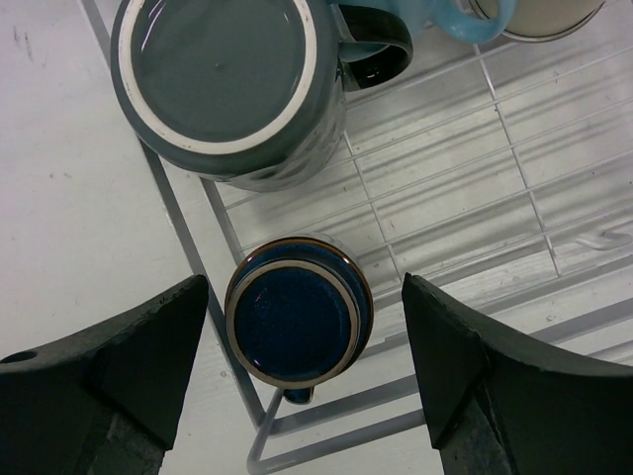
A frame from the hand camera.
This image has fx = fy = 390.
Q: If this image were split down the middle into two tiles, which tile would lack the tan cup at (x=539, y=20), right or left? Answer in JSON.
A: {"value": "left"}
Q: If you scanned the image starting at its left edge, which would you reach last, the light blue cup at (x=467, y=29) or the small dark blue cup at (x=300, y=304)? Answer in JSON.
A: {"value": "the light blue cup"}
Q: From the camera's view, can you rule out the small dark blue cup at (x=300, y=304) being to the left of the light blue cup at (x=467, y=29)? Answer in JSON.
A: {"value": "no"}
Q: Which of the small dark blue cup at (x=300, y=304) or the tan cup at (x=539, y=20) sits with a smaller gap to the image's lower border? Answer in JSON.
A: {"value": "the small dark blue cup"}
